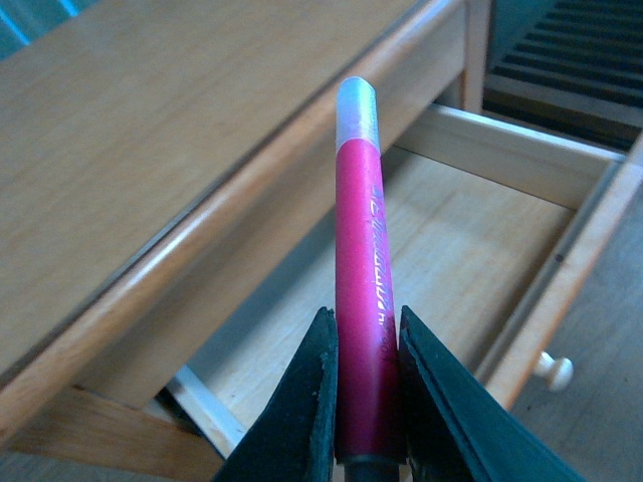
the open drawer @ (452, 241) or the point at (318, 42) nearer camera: point at (318, 42)
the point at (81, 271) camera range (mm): 204
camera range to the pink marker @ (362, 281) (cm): 10.0
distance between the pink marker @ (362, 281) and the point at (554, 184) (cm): 33.6
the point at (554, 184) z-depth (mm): 361
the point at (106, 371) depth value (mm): 215
